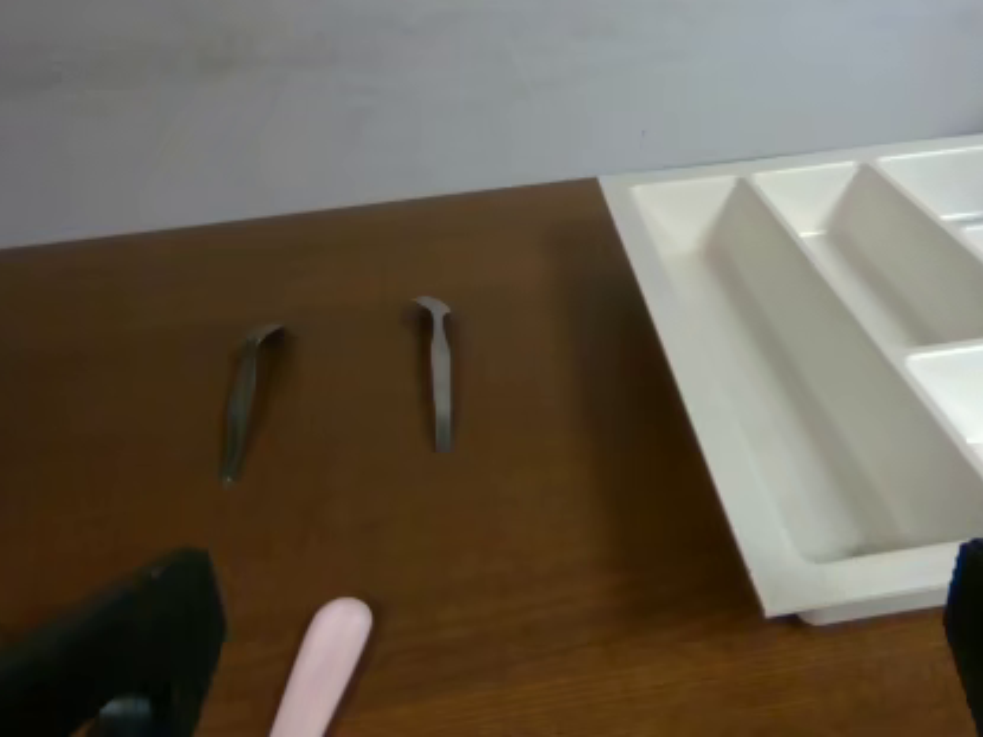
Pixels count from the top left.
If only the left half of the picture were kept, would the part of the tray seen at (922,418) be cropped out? Yes
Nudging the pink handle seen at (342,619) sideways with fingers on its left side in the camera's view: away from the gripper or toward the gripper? Toward the gripper
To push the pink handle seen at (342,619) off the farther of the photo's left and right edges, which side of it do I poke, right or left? Left
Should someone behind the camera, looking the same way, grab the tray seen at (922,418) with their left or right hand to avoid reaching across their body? Right
